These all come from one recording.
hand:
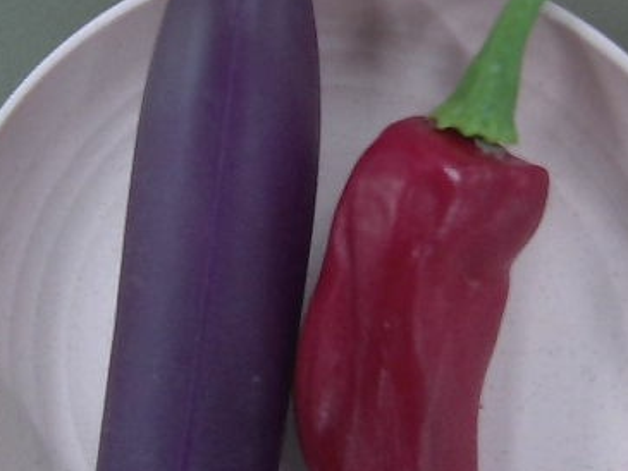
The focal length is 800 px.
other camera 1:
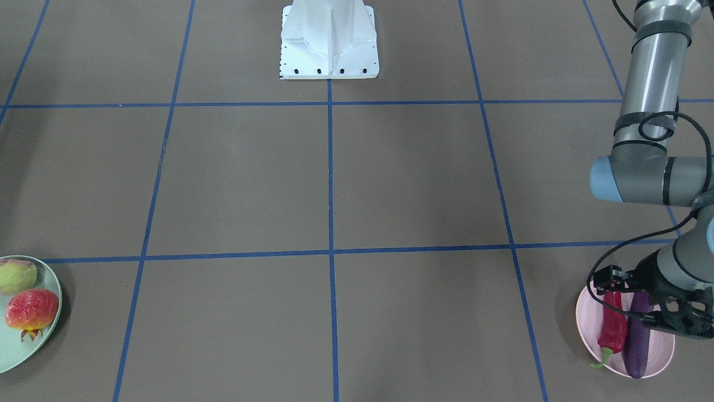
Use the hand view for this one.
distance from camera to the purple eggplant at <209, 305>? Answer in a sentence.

From where the picture was taken, the purple eggplant at <209, 305> is about 15.9 cm away.

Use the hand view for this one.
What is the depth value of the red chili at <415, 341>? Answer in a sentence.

The red chili at <415, 341> has a depth from the camera of 16.5 cm.

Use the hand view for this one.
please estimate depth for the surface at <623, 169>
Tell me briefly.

The depth of the surface at <623, 169> is 18.5 cm.

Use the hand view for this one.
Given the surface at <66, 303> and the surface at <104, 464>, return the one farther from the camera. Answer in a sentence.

As for the surface at <66, 303> and the surface at <104, 464>, the farther away is the surface at <66, 303>.

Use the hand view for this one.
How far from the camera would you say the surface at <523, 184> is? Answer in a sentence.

Judging by eye, the surface at <523, 184> is 17.0 cm from the camera.

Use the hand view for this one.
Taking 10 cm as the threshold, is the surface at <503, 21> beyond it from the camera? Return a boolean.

true

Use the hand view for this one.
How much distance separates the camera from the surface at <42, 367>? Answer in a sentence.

From the lens, the surface at <42, 367> is about 21.8 cm away.

